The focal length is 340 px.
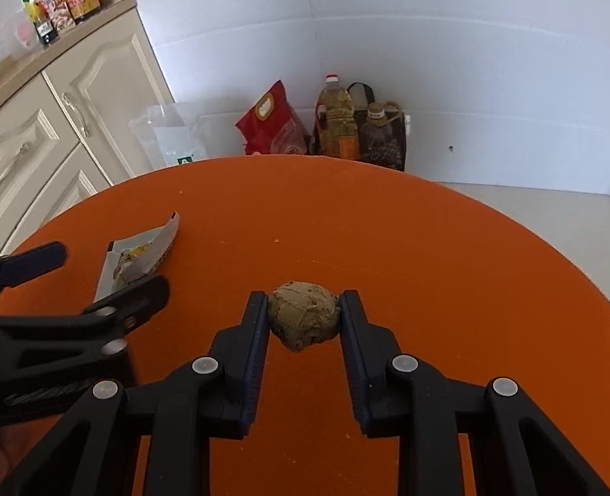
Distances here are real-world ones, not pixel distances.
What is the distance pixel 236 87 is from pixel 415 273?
0.997 m

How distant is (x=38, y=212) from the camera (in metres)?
0.608

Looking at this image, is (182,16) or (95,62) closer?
(95,62)

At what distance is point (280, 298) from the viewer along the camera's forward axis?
0.378ft

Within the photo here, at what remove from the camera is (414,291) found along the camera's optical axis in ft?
0.510

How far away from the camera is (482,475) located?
52 mm

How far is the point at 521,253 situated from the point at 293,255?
4.92 inches

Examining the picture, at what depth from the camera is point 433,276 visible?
0.158 m

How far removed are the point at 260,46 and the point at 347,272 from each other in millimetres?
901

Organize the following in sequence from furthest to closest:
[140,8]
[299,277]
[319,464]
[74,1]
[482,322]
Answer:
[140,8]
[74,1]
[299,277]
[482,322]
[319,464]

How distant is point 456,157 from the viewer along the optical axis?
1016 mm

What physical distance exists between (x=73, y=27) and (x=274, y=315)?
1055 mm

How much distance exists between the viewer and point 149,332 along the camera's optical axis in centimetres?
16.0

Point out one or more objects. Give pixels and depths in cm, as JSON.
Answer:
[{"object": "crumpled brown paper ball", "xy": [305, 315], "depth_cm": 11.2}, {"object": "round orange table", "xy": [471, 292], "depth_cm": 14.9}]

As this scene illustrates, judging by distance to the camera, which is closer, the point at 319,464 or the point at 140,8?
the point at 319,464

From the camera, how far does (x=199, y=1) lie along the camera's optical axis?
0.728 m

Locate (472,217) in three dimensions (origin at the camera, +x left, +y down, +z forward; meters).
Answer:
(-0.095, -0.016, 0.174)

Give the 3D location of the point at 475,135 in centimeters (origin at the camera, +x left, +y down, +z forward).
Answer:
(-54.7, -34.6, 92.8)
